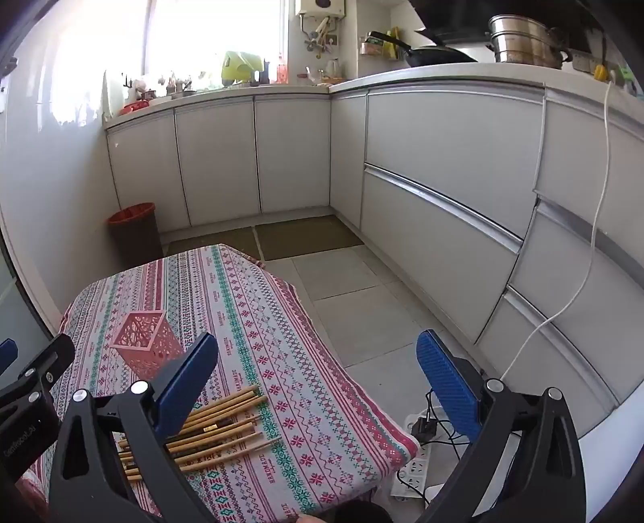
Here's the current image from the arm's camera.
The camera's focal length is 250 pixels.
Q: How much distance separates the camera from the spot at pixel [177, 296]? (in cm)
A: 48.2 cm
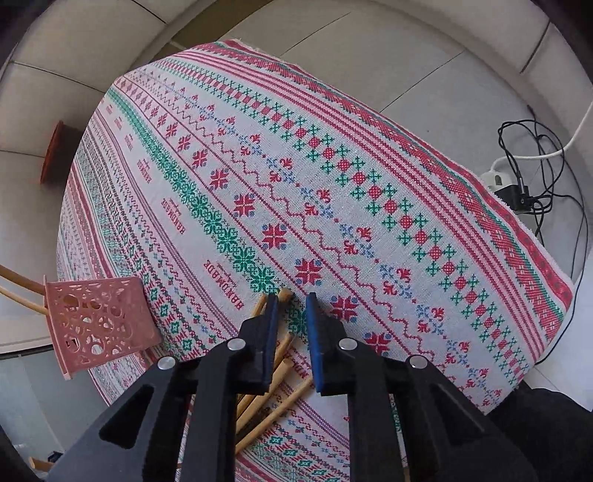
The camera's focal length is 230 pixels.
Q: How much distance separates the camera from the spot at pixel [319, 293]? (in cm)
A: 12.3 cm
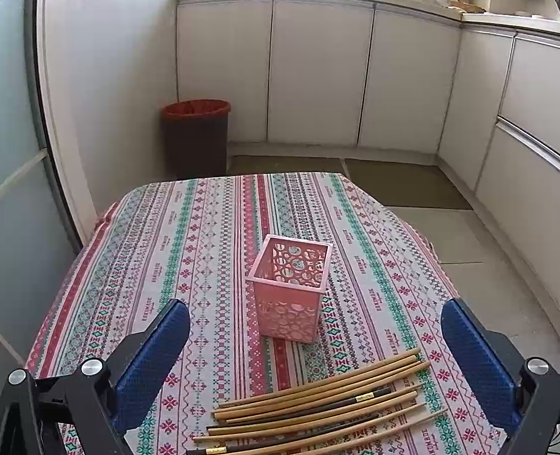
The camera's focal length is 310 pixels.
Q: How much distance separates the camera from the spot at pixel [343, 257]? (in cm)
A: 47.3 cm
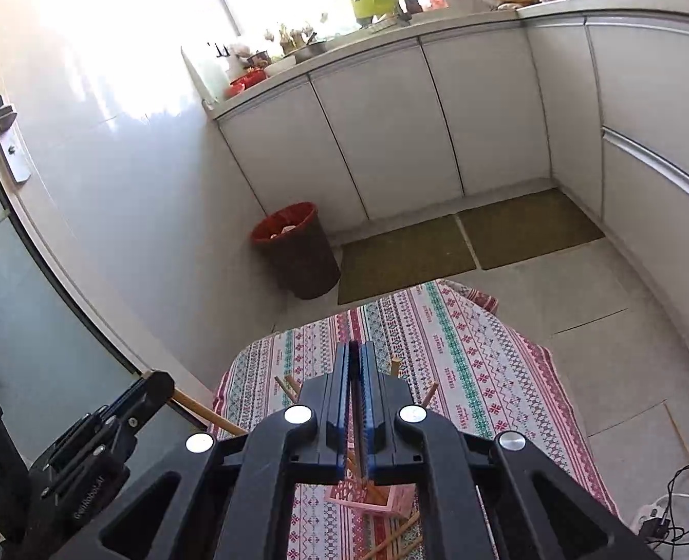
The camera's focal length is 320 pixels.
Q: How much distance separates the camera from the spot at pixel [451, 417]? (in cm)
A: 39.8 cm
